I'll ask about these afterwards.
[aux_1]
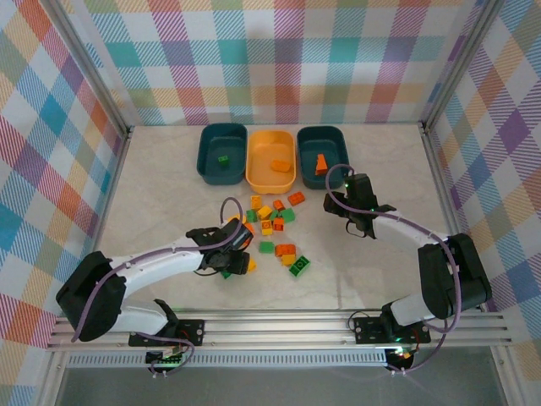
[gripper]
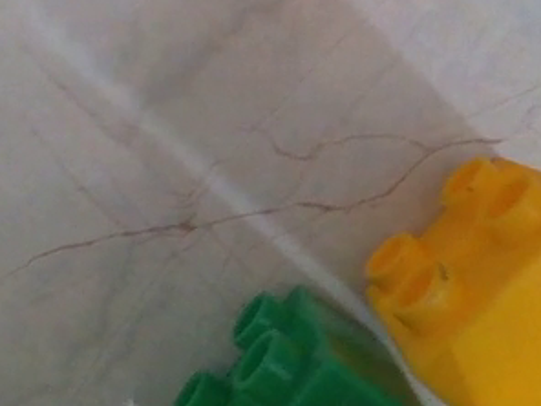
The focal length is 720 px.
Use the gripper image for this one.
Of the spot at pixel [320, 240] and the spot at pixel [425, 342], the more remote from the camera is the spot at pixel [320, 240].
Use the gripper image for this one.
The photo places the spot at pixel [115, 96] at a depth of 11.1 cm.
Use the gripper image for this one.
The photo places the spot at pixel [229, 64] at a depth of 11.1 cm.
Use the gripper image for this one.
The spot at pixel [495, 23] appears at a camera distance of 11.4 cm.
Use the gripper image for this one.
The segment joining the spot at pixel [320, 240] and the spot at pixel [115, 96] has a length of 4.0 cm.
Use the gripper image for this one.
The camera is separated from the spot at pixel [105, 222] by 11.5 cm.
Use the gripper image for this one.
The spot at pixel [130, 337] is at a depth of 11.9 cm.
